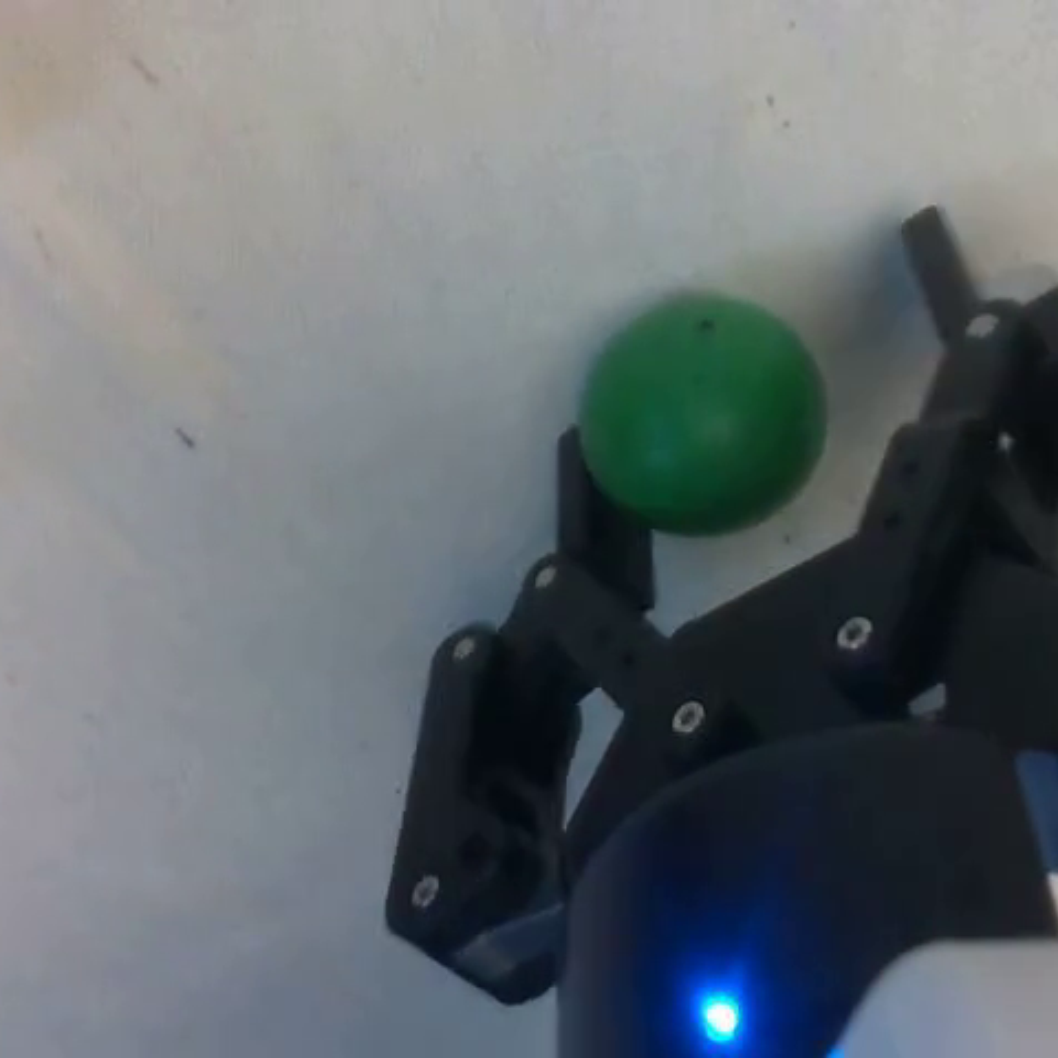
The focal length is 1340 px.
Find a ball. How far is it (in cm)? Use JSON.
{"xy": [704, 413], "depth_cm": 22.1}
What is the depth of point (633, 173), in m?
0.234
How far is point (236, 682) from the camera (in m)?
0.300
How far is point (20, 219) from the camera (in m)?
0.231
